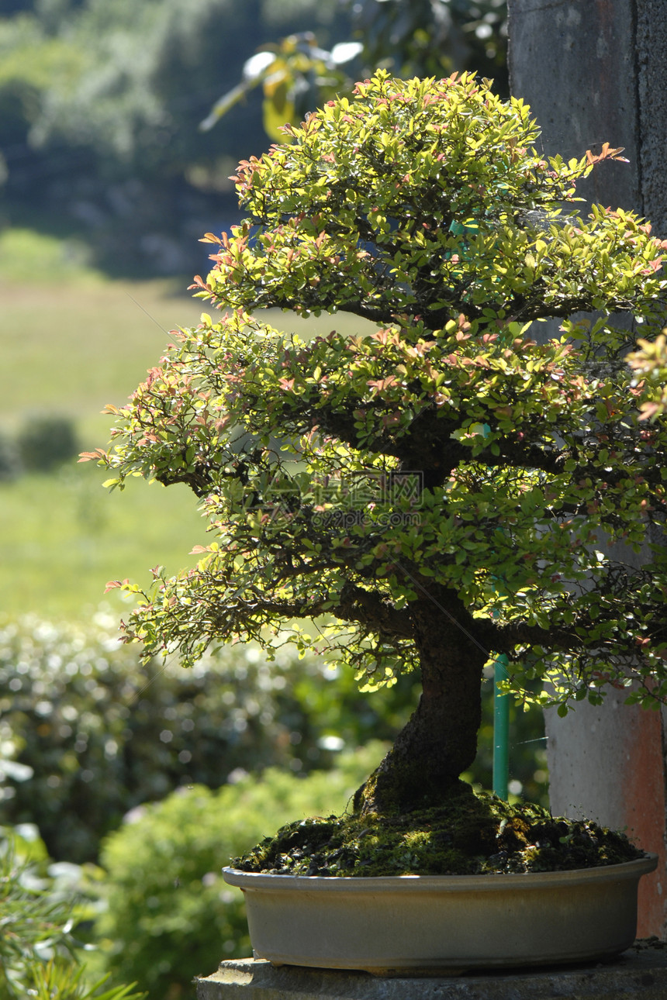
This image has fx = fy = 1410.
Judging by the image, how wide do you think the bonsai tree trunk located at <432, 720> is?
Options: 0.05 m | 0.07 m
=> 0.07 m
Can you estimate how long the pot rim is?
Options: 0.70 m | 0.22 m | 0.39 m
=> 0.39 m
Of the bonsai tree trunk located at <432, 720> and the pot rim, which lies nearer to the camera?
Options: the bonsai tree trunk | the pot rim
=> the pot rim
